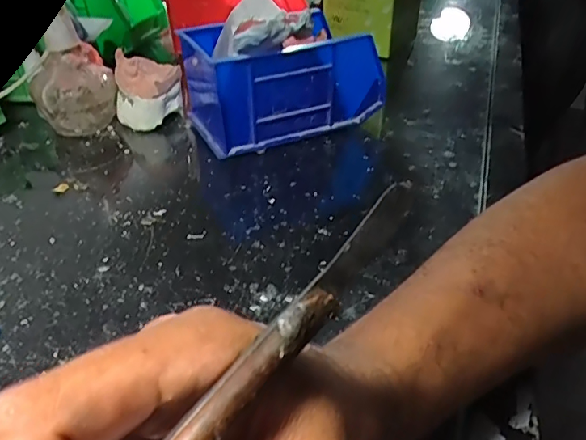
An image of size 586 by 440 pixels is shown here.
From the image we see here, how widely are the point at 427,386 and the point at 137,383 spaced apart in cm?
11.3

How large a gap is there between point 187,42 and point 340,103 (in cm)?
14.9

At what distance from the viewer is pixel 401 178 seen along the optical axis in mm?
413

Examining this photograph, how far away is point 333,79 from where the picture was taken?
0.459 m

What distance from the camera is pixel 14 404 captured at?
99 millimetres

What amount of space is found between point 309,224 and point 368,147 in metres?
0.131

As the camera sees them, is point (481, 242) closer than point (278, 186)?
Yes

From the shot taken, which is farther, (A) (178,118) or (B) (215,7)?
(B) (215,7)

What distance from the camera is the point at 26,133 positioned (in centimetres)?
49.3

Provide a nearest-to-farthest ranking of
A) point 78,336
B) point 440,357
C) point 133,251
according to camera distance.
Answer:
point 440,357, point 78,336, point 133,251

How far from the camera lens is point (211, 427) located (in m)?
0.113

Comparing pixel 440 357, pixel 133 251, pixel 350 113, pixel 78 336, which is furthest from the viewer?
pixel 350 113

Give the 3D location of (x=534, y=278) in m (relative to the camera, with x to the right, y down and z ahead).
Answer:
(0.108, 0.026, 0.225)

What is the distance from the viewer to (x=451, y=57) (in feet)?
2.287

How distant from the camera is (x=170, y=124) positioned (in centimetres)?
51.1

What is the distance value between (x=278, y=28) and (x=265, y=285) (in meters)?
0.230

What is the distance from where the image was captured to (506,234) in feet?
0.791

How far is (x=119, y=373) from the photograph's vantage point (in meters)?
0.110

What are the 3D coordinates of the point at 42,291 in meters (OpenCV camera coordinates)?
(-0.158, 0.045, 0.317)

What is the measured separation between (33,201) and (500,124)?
0.418 metres

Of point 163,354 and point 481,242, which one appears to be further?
point 481,242

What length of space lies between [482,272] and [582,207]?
7.3 centimetres

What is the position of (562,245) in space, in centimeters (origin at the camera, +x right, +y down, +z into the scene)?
(12.8, 1.2, 24.0)
